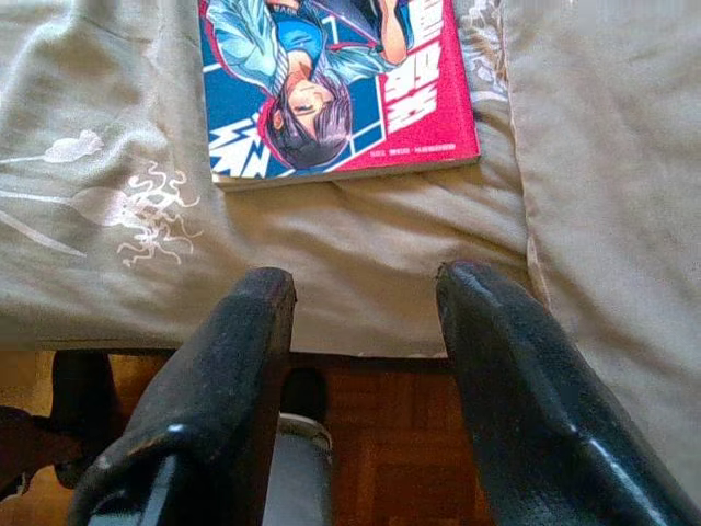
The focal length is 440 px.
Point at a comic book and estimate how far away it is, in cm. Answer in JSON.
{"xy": [324, 90], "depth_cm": 25.2}
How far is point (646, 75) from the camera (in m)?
0.19
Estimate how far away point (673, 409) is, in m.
0.19
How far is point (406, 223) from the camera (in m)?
0.25
